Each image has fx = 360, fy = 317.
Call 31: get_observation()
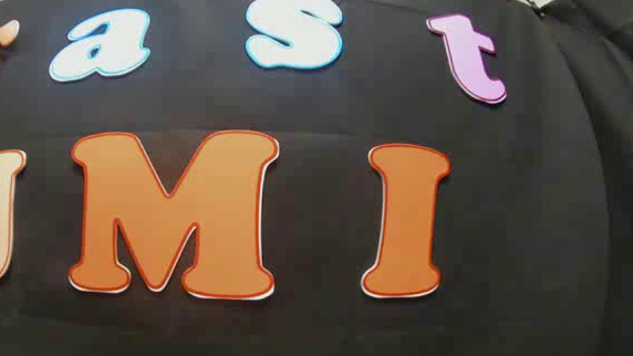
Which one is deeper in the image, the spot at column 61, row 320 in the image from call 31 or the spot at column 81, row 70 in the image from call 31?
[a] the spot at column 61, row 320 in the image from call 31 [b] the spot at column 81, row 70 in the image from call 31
b
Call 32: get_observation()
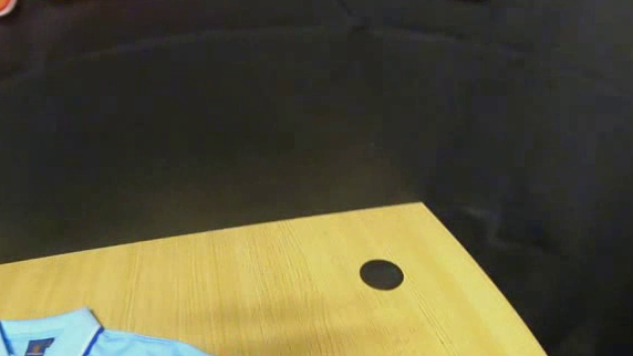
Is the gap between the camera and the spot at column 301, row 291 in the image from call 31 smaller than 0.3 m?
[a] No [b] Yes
a
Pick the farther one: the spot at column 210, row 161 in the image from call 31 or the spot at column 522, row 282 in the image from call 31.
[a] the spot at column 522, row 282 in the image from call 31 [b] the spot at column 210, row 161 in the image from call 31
a
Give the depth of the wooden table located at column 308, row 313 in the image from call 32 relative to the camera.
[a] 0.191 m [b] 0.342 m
b
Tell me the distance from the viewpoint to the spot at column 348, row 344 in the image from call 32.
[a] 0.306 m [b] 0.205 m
a
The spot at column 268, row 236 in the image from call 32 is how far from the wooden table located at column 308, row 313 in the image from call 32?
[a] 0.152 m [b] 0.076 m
a
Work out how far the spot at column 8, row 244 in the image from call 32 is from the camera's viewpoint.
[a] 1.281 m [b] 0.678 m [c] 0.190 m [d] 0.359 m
d
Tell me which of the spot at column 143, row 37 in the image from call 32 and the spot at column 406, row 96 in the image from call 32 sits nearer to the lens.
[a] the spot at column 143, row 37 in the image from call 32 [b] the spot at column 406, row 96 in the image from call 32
a
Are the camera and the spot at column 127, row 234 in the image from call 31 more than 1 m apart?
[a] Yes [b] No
b
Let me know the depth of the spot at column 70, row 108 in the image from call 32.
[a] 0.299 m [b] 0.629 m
a
